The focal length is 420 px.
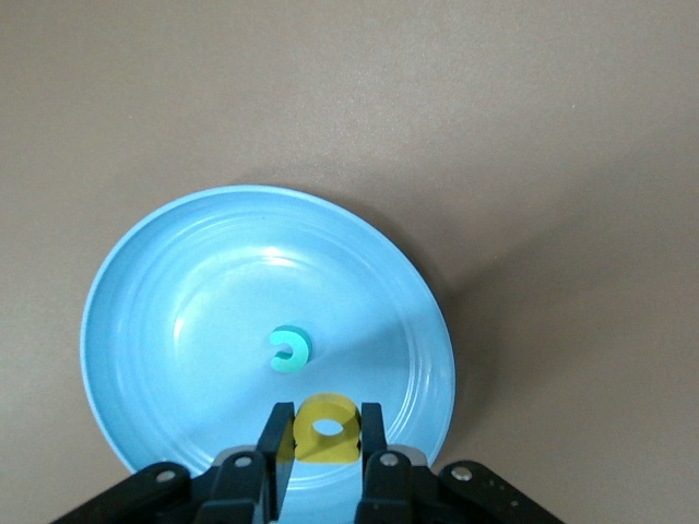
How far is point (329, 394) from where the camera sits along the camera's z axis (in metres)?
0.154

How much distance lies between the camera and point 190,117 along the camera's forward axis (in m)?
0.215

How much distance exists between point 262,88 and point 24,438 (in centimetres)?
26.8

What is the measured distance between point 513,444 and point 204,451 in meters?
0.177

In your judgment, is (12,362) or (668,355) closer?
(668,355)

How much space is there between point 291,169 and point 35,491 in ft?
0.905

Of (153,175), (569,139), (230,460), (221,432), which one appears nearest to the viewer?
(230,460)

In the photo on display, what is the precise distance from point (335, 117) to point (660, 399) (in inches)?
8.74

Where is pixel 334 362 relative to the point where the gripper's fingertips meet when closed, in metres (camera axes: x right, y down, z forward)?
(0.001, -0.010, 0.064)

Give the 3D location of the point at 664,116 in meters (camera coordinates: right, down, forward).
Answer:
(0.142, -0.069, 0.192)

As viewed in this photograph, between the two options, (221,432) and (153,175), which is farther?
(221,432)

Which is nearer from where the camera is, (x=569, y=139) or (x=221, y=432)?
(x=569, y=139)

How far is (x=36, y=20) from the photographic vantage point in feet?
0.700

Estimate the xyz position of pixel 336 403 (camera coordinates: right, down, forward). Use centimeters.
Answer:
(-0.6, 4.8, 14.8)

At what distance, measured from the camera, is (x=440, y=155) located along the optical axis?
20.6 cm

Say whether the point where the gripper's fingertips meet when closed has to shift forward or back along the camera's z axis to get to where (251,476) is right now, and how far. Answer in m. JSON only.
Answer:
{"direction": "back", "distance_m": 0.055}

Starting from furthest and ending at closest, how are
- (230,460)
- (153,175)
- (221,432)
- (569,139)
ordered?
(221,432)
(153,175)
(569,139)
(230,460)

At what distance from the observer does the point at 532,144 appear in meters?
0.200

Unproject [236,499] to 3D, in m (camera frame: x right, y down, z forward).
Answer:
(-0.026, 0.053, 0.095)

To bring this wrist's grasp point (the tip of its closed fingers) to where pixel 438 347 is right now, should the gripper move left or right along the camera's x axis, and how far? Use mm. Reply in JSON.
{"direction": "right", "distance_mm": 52}

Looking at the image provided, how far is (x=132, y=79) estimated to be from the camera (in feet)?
0.704

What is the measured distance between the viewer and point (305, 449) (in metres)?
0.149

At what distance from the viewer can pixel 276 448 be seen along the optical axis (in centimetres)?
12.9

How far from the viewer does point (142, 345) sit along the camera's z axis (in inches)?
9.28

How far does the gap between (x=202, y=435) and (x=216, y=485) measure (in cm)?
15.7

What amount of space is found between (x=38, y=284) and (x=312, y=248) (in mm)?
169

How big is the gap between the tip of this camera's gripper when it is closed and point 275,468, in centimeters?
4.0
